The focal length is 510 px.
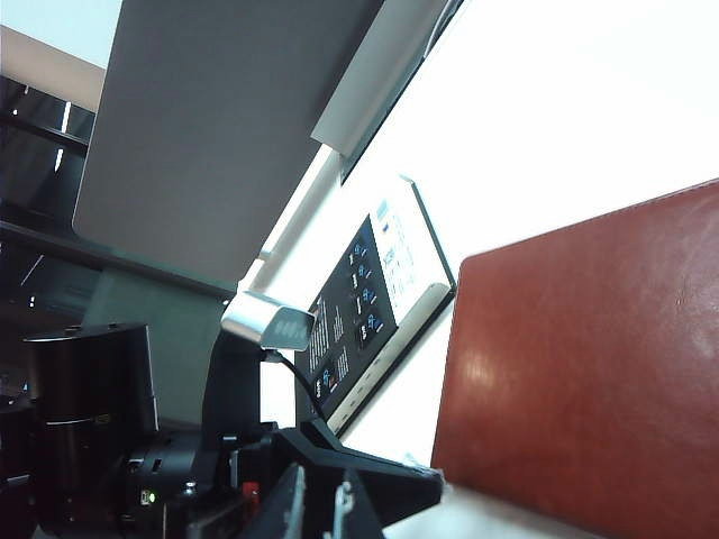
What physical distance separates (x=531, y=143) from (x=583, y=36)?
0.255 feet

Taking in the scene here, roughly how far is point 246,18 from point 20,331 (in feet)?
10.764

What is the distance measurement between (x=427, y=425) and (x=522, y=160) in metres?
0.202

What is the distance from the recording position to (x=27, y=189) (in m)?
3.839

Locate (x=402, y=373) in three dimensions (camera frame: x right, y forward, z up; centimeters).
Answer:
(3.0, 41.7, -8.6)

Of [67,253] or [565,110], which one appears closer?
[565,110]

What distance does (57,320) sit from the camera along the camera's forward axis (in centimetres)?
330.7

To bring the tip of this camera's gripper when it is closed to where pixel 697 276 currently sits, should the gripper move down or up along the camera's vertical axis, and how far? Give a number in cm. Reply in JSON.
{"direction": "up", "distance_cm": 3.4}

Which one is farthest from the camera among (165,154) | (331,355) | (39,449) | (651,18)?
(165,154)

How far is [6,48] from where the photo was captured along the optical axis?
2023 millimetres

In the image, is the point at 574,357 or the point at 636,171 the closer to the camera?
the point at 574,357

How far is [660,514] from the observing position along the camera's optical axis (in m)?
0.185

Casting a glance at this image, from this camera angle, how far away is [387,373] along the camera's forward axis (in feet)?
1.436

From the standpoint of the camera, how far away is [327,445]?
10.78 inches

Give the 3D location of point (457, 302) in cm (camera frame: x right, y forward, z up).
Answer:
(6.2, 34.3, -2.3)

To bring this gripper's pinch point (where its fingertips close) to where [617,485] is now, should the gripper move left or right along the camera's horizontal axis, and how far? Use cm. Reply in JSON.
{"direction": "right", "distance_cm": 10.8}

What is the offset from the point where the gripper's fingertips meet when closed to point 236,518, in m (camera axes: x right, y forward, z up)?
(-0.046, 0.122, -0.069)

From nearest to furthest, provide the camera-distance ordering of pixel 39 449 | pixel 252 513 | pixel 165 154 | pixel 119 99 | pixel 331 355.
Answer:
1. pixel 252 513
2. pixel 39 449
3. pixel 331 355
4. pixel 119 99
5. pixel 165 154

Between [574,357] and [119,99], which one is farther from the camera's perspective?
[119,99]

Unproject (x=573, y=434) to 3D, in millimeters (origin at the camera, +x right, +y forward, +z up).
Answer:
(93, 229, -74)

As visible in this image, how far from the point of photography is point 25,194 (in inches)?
150.04

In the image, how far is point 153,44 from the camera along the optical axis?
0.689 m

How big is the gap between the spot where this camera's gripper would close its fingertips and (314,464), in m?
0.149

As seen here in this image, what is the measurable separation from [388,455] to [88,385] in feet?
0.745

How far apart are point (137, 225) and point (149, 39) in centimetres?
34.8

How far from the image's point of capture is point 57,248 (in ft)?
11.552

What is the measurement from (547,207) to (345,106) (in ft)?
1.548
